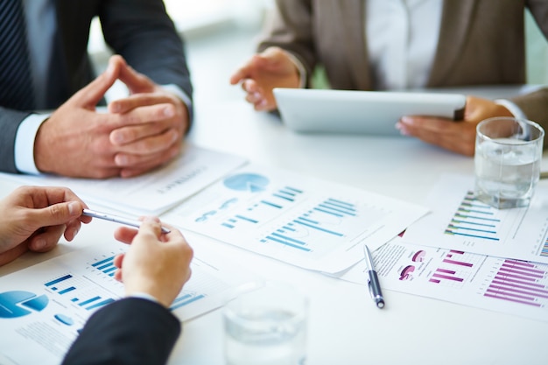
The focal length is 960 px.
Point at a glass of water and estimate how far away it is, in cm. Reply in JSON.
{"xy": [507, 161], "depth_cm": 105.4}
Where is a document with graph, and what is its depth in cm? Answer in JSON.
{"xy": [293, 217], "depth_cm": 104.4}
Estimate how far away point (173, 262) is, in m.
0.890
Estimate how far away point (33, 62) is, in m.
1.338
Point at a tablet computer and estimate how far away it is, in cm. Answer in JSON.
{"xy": [361, 108], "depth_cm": 117.7}
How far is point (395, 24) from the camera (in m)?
1.430
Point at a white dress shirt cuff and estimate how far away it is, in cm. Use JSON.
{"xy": [27, 143], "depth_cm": 114.6}
